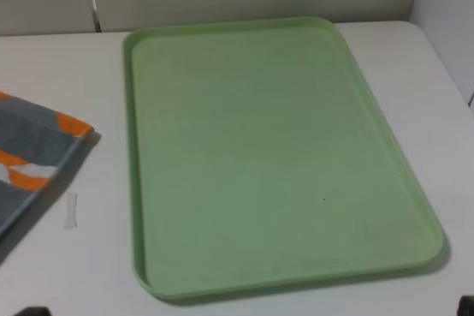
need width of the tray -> 25.3 centimetres.
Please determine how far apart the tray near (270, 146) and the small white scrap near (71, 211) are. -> 19.3 centimetres.
